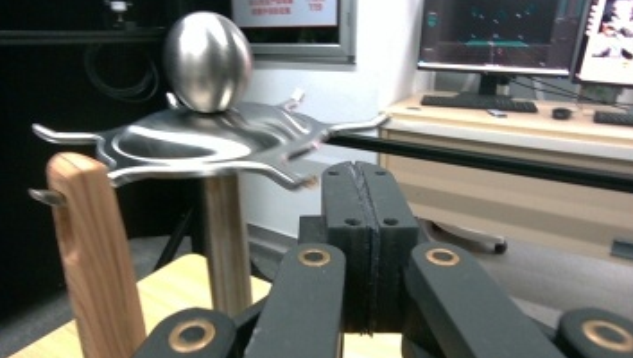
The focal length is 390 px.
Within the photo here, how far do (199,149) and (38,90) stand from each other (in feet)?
4.810

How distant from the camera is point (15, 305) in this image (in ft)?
4.545

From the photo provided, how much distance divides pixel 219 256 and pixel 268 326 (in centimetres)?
12.4

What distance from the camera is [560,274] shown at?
5.564 feet

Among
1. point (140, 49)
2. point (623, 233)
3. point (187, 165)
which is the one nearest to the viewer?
point (187, 165)

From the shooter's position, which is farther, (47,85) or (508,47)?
(508,47)

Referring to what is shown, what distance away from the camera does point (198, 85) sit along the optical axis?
0.448 feet

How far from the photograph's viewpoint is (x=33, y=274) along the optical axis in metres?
1.412

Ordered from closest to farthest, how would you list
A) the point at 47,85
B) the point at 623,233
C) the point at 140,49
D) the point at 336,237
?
1. the point at 336,237
2. the point at 623,233
3. the point at 47,85
4. the point at 140,49

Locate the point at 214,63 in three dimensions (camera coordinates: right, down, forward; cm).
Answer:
(-3.5, -4.0, 13.5)

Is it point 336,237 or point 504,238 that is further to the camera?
point 504,238

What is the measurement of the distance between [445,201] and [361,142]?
48.5 cm

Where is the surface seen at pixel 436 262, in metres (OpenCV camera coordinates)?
(0.022, 0.015, 0.070)

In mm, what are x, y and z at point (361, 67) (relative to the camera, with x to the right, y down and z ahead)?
(170, -423, 1456)

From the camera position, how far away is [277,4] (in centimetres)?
153.4

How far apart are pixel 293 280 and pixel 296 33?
1605 mm

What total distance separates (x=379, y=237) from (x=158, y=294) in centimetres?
69.1

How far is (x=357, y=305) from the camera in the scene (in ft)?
0.277

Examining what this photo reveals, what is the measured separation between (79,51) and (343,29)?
36.71 inches

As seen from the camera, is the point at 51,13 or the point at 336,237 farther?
the point at 51,13

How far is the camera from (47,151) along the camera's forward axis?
4.426 ft

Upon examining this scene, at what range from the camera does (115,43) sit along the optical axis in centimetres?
141.0

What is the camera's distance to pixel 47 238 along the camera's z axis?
142.6 centimetres
